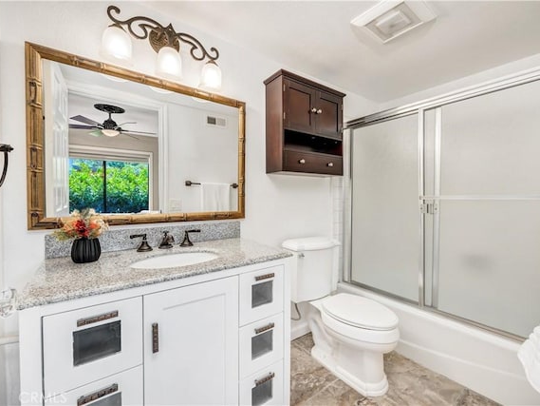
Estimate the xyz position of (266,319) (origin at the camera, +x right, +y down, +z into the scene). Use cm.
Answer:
(-1, 57, 122)

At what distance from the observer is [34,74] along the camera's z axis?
1.16 m

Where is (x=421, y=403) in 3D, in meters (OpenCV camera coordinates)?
(0.87, 1.15, 1.39)

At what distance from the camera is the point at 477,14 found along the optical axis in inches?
53.4

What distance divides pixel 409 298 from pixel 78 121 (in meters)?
2.41

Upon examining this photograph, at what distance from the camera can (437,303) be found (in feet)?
5.66

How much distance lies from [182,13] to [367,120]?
5.19 ft

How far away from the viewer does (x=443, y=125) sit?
1710 mm

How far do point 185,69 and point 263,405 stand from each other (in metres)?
1.90

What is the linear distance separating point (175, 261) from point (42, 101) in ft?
3.09

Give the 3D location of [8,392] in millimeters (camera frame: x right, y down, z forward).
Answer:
(-1086, 786, 1096)

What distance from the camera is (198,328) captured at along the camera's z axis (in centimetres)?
103

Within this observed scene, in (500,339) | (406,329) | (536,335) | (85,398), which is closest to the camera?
(85,398)

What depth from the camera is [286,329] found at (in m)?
1.29

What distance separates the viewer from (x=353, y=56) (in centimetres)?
183

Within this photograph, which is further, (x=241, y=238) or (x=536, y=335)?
(x=241, y=238)

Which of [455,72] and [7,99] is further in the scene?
[455,72]

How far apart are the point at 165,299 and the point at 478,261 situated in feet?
6.15

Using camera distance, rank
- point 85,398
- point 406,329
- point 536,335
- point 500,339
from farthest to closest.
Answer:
1. point 406,329
2. point 500,339
3. point 536,335
4. point 85,398

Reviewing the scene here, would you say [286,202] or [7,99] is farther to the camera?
[286,202]

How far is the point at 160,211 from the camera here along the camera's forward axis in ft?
4.77

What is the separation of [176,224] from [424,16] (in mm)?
1843

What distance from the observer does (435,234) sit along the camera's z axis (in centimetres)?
177
